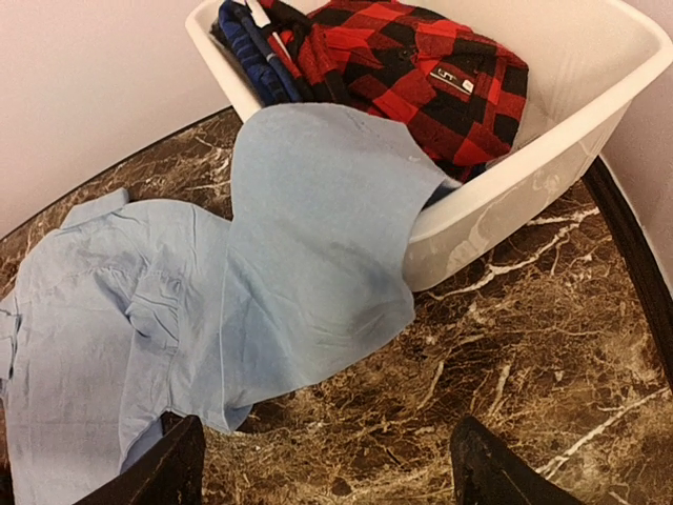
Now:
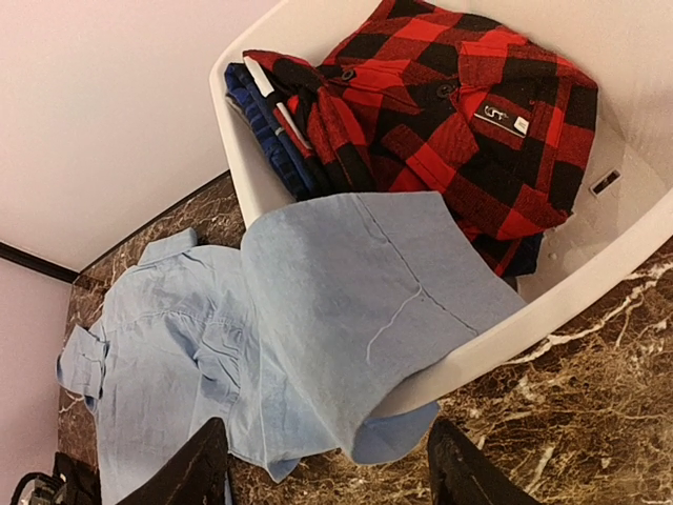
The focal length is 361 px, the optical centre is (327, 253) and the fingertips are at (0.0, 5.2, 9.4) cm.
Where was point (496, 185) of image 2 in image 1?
[452, 121]
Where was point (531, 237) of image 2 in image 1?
[481, 164]
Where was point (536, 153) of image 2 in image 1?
[481, 105]
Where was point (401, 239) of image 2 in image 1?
[386, 138]
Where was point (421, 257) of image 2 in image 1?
[405, 151]
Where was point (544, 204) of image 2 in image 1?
[492, 136]
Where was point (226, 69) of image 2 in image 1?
[221, 6]
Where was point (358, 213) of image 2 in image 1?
[348, 117]
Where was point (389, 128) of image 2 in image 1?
[356, 77]
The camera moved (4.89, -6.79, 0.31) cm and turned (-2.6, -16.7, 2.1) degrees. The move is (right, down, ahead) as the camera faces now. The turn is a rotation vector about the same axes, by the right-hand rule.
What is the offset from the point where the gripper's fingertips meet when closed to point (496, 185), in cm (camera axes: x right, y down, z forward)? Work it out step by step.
Same point in image 1: (452, 121)
Lens distortion: too large to triangulate
Depth ≈ 19.0 cm
Right of the camera ≈ 9.8 cm
Down from the camera ≈ -3.9 cm
From the fingertips = (right, down, depth) − fingertips = (9.8, -3.9, 19.0) − (0.0, 5.2, 9.4) = (9.8, -9.1, 9.6) cm
Would the fingertips close on that exact spot? no
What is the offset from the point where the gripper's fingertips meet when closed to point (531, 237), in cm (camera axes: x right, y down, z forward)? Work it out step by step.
Same point in image 1: (481, 164)
Lens distortion: large, but it mostly cancels out here
Without the rotation = (481, 164) rotated by (2.6, 16.7, -2.1) degrees = (627, 118)
Shift in y = 118 − 237 = -119 px
Pixels from centre = 118 − 253 = -135 px
Depth = (focal length × move down − pixels from centre × move ahead) / shift = (361 × (-6.79) − (-135) × 0.31) / (-119) = (-2451.19 − (-41.85)) / (-119) = -2409.34 / (-119) = 20.2 cm
Right of the camera ≈ 12.8 cm
Down from the camera ≈ -1.0 cm
From the fingertips = (right, down, depth) − fingertips = (12.8, -1.0, 20.2) − (0.0, 5.2, 9.4) = (12.8, -6.2, 10.8) cm
Would the fingertips close on that exact spot? no
